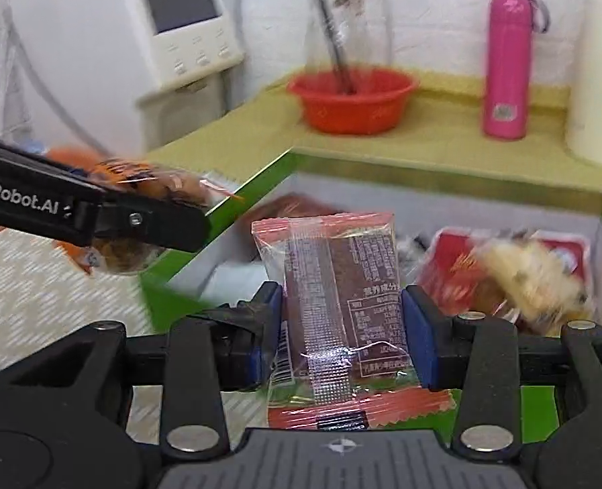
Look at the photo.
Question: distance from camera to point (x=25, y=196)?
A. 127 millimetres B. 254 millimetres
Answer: A. 127 millimetres

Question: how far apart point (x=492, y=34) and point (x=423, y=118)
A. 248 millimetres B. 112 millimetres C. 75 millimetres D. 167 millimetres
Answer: D. 167 millimetres

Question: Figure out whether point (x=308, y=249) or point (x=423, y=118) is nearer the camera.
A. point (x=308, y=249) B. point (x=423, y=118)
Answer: A. point (x=308, y=249)

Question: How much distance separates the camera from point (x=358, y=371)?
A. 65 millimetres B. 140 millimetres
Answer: B. 140 millimetres

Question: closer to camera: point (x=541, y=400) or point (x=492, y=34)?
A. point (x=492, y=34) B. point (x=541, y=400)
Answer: B. point (x=541, y=400)

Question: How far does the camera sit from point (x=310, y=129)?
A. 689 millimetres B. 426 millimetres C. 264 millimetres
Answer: A. 689 millimetres

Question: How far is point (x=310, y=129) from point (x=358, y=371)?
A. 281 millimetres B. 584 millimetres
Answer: B. 584 millimetres

